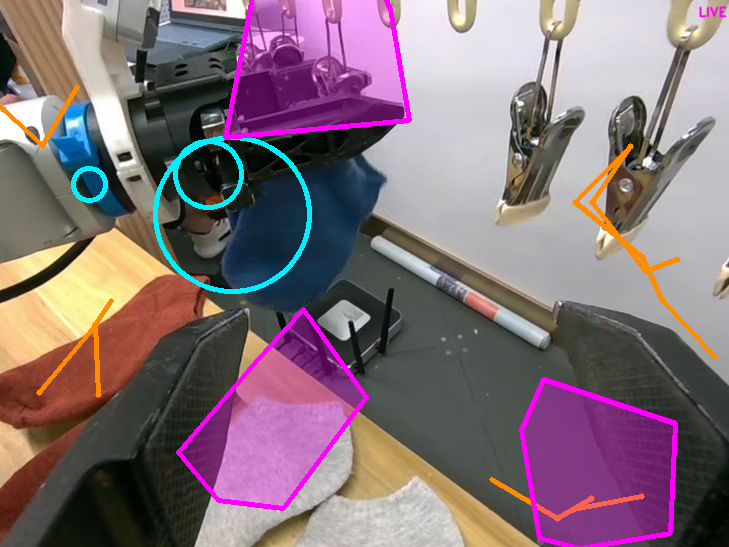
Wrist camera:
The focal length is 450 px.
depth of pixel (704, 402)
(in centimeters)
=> That's 6 centimeters.
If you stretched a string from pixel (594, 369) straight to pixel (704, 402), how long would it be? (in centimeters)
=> Roughly 3 centimeters.
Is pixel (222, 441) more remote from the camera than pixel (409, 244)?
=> no
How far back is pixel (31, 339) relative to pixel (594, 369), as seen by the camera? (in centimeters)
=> The gap is 31 centimeters.
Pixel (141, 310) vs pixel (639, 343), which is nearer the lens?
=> Pixel (639, 343) is closer.
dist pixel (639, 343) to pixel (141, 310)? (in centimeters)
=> About 42 centimeters apart.
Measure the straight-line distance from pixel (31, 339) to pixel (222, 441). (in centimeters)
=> Estimated: 42 centimeters.
